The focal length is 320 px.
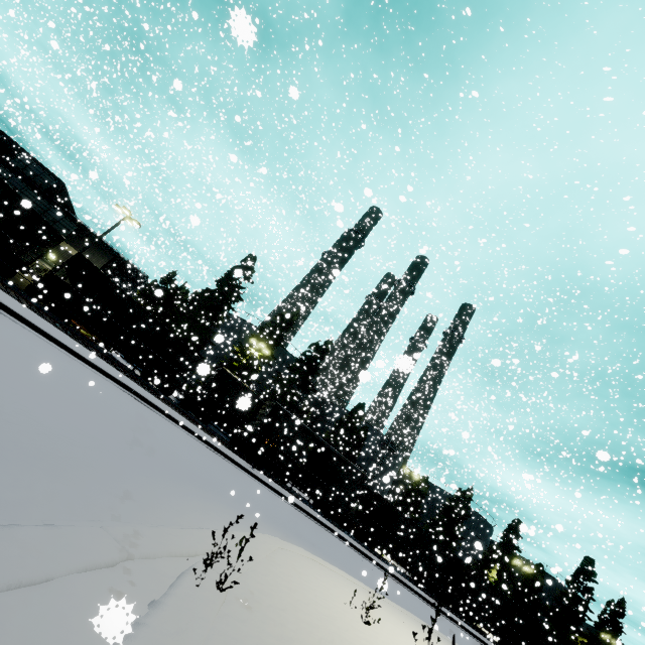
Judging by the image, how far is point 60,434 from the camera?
4199 millimetres

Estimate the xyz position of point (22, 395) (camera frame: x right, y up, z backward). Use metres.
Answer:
(-4.24, -1.03, -4.56)

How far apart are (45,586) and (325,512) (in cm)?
3011

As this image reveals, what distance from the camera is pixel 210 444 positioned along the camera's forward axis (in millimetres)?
17266

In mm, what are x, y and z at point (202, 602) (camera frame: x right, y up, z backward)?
(-805, -1870, -2156)

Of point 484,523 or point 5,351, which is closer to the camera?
point 5,351

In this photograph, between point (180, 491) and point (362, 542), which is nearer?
point (180, 491)

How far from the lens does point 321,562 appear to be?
6.95 meters

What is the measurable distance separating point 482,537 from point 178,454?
201 feet

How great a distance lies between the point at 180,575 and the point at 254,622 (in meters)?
0.71

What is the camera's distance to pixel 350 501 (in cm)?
2822

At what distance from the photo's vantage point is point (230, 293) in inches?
1623

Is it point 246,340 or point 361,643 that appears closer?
point 361,643

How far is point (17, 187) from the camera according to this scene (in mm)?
28953

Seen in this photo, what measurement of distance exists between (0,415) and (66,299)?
23.4m

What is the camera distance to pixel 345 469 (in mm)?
28516

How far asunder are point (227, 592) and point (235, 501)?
6.59m

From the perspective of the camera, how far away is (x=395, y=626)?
6344 mm

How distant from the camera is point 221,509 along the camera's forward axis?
6570mm

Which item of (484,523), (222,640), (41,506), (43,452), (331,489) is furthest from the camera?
(484,523)

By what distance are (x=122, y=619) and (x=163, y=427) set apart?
12.1 metres

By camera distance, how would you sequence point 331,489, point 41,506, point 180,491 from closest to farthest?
point 41,506
point 180,491
point 331,489

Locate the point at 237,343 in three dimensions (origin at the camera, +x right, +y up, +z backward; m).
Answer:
(-11.16, -2.71, -42.28)
